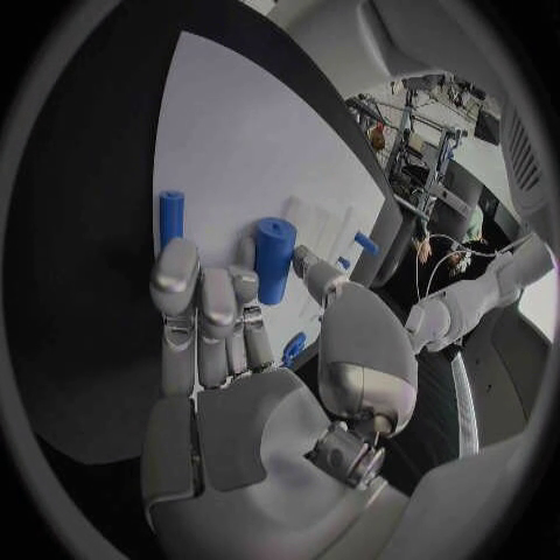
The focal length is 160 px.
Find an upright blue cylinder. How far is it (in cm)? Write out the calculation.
Pixel: (274, 258)
Opposite edges: (256, 259), (291, 263)
Size in the image = √((291 − 256)² + (263 − 259)²) = 35 px
Actual size ≈ 3.0 cm
Depth = focal length × actual size / size in the image = 160 × 3.0 / 35 = 13.7 cm
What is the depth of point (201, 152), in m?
0.08
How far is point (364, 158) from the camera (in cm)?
17.2
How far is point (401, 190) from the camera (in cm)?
92.5
